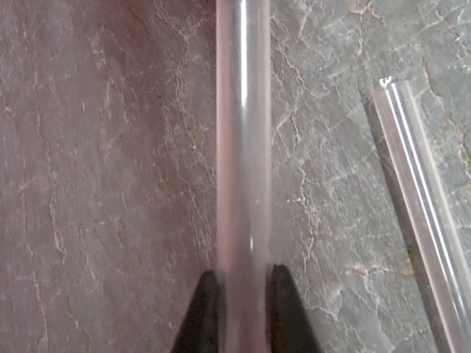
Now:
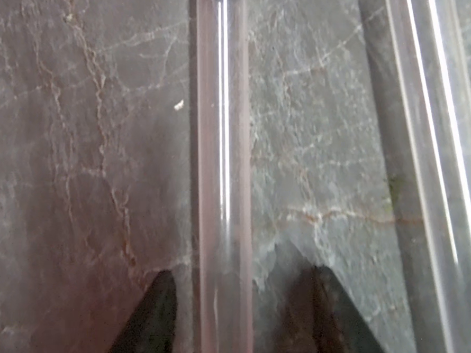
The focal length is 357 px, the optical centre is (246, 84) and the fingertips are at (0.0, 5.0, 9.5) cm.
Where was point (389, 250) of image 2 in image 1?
[413, 293]
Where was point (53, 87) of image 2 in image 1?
[190, 192]
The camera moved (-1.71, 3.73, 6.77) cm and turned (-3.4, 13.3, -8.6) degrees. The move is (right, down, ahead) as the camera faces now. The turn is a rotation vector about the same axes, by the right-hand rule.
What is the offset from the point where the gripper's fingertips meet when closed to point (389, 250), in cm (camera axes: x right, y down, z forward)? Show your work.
Same point in image 1: (413, 293)
Lens distortion: small
Corrected for the turn = (413, 293) rotated by (3.4, -13.3, 8.6) degrees = (290, 268)
Shift in x = 290 − 389 = -99 px
Pixels from centre = 290 − 246 = 44 px
Depth = (focal length × move right − pixels from centre × move ahead) / shift = (357 × (-1.71) − 44 × 6.77) / (-99) = (-610.47 − 297.88) / (-99) = -908.35 / (-99) = 9.2 cm
Right of the camera ≈ 3.7 cm
Down from the camera ≈ 4.0 cm
From the fingertips = (right, down, depth) − fingertips = (3.7, 4.0, 9.2) − (0.0, 5.0, 9.5) = (3.7, -1.0, -0.3) cm
Between the fingers? maybe
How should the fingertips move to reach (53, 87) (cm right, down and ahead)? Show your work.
Same point in image 1: (190, 192)
Lens distortion: small, but non-square pixels can throw off triangulation
Estimated depth ≈ 13.0 cm
Right of the camera = (x − centre x) × depth / focal length = (53 − 246) × 13.0 / 357 = -7.0 cm
Down from the camera = (y − centre y) × depth / focal length = (87 − 84) × 13.0 / 357 = 0.1 cm
From the fingertips = (right, down, depth) − fingertips = (-7.0, 0.1, 13.0) − (0.0, 5.0, 9.5) = (-7.0, -4.9, 3.5) cm
Between the fingers? no
